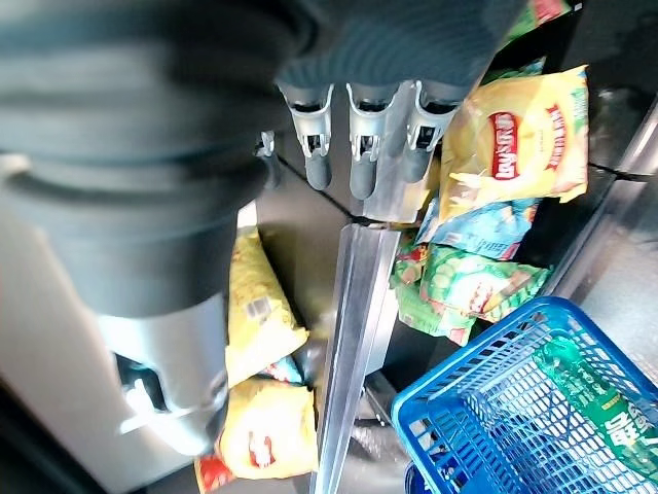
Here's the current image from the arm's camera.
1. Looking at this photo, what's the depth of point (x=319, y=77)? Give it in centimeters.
From where the picture was taken, point (x=319, y=77) is about 8.2 cm away.
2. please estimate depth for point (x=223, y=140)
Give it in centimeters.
From the viewpoint of this photo, point (x=223, y=140) is 5.5 cm away.
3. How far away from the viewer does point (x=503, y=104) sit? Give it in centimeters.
From where the picture was taken, point (x=503, y=104) is about 44.0 cm away.
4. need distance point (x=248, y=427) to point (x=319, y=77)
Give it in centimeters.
Measured in 3D, the distance from point (x=248, y=427) to point (x=319, y=77) is 57.4 cm.
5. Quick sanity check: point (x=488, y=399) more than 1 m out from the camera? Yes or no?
no
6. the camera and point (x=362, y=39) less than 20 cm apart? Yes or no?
yes
